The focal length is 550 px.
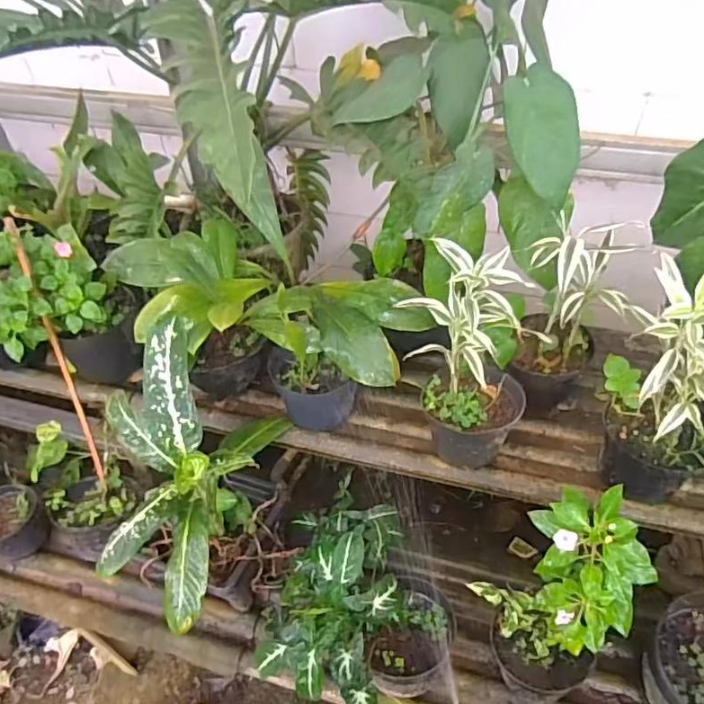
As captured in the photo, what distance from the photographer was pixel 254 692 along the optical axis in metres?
1.432

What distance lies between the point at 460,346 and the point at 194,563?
0.537m

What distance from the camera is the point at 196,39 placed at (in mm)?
830

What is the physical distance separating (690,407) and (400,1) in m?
0.772

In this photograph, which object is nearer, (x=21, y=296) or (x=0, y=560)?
(x=21, y=296)

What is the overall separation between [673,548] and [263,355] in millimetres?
1389

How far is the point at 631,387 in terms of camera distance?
0.882m

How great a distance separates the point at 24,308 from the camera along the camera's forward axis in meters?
1.037

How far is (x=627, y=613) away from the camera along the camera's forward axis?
0.758 metres

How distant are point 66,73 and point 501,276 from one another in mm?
1706

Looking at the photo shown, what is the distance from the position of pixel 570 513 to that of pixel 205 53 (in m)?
0.828

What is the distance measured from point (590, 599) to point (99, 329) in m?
1.012

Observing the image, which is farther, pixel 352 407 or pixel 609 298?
pixel 352 407

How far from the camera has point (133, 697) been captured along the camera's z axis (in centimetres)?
139.1

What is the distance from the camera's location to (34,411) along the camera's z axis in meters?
1.666

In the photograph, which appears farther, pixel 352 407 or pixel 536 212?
pixel 352 407

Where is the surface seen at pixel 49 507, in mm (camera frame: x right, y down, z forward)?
(-638, 336, 1179)

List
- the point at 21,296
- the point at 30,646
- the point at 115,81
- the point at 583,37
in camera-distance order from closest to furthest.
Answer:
1. the point at 21,296
2. the point at 583,37
3. the point at 30,646
4. the point at 115,81

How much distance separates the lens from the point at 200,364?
3.556 feet

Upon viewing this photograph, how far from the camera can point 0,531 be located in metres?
1.196

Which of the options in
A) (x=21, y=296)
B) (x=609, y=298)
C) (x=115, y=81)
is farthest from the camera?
(x=115, y=81)

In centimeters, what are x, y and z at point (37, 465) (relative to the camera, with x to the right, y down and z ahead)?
(-70.3, 26.2, 126.4)

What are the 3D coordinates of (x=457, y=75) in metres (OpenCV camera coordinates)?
(0.177, -0.444, 0.964)
